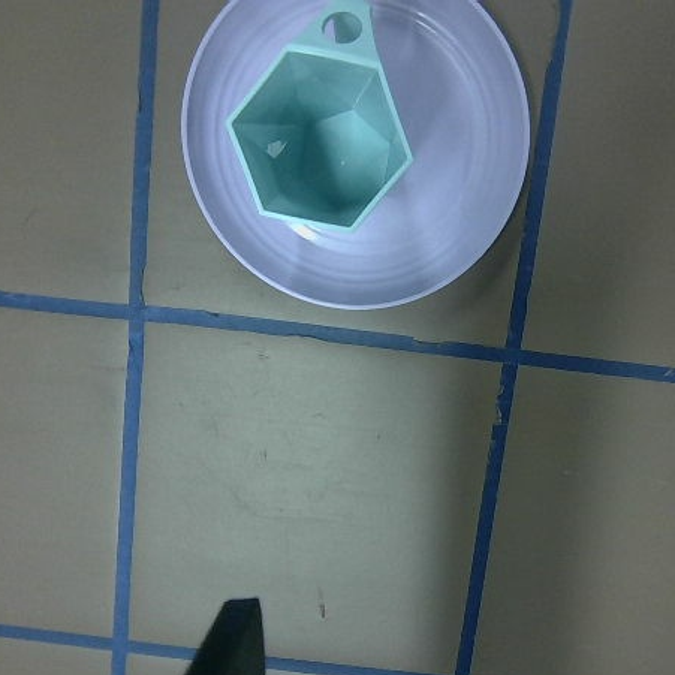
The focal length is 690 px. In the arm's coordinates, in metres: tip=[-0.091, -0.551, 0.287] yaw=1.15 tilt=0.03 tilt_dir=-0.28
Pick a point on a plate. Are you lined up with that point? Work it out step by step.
Plate: at (451, 196)
Where the gripper would land: (436, 385)
Gap right in the picture ≈ 0.011 m
Gap up in the picture ≈ 0.119 m
Picture right, in the arm's axes = (cos(yaw), sin(yaw)) = (cos(1.15), sin(1.15)) = (0.408, 0.913)
Picture up, in the arm's axes = (-sin(yaw), cos(yaw)) = (-0.913, 0.408)
Move = gap right × picture right + gap up × picture up = 0.011 × (0.408, 0.913) + 0.119 × (-0.913, 0.408) = (-0.104, 0.059) m
Goal = tip + move = (-0.091, -0.551) + (-0.104, 0.059) = (-0.195, -0.492) m
Distance to move = √((-0.104)² + 0.059²) = 0.120 m
Lined up (within 0.02 m)? 0.120 ≥ 0.02, so no
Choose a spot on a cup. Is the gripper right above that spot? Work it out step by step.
Cup: at (321, 141)
Where the gripper would land: (436, 385)
Gap right in the picture ≈ -0.067 m
Gap up in the picture ≈ 0.153 m
Picture right, in the arm's axes = (cos(yaw), sin(yaw)) = (cos(1.15), sin(1.15)) = (0.408, 0.913)
Picture up, in the arm's axes = (-sin(yaw), cos(yaw)) = (-0.913, 0.408)
Move = gap right × picture right + gap up × picture up = -0.067 × (0.408, 0.913) + 0.153 × (-0.913, 0.408) = (-0.167, 0.001) m
Goal = tip + move = (-0.091, -0.551) + (-0.167, 0.001) = (-0.258, -0.550) m
Distance to move = √((-0.167)² + 0.001²) = 0.167 m
Lined up (within 0.02 m)? 0.167 ≥ 0.02, so no
